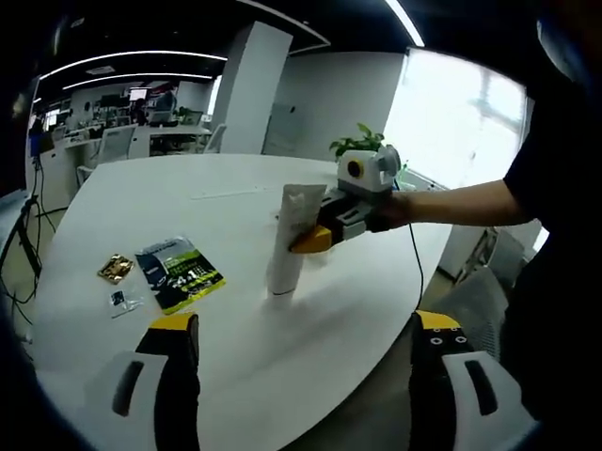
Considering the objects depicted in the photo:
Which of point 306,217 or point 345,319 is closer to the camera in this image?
point 306,217

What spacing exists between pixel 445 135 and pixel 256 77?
275.5 cm

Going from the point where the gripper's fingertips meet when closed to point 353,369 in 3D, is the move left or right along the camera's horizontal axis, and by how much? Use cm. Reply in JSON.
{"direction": "right", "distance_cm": 6.8}

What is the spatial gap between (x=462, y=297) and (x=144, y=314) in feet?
1.63

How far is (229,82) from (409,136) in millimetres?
2722

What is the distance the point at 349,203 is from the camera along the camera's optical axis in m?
0.29

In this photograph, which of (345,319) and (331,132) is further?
(331,132)

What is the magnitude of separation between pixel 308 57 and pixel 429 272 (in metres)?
4.08

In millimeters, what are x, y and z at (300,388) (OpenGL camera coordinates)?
(-5, -193, -177)

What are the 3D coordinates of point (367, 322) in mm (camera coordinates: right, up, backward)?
(104, -162, -291)

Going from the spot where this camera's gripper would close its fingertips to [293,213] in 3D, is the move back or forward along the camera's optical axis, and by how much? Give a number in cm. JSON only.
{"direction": "forward", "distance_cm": 8.6}

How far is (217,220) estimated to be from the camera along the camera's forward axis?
0.45 m

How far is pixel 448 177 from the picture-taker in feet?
6.11

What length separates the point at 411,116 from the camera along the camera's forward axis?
2.00 metres

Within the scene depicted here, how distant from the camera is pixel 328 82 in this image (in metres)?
2.67

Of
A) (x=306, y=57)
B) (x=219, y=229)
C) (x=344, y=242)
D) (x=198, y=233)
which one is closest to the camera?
(x=198, y=233)

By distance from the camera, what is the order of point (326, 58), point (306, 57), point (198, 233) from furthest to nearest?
point (306, 57) → point (326, 58) → point (198, 233)

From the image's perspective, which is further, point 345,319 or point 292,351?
point 345,319

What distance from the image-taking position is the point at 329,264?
41.2 cm

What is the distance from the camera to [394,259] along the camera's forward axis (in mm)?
492

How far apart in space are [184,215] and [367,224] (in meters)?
0.41

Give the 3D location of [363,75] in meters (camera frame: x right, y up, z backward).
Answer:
(0.879, 2.241, -2.255)

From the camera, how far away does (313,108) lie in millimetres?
2979

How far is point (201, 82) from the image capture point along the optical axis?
4285 mm

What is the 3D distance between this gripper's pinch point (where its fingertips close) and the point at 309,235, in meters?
0.11

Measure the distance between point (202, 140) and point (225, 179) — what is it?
2.58 m

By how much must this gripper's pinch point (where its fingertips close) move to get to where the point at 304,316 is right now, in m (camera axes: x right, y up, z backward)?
(0.002, -0.088, -0.156)
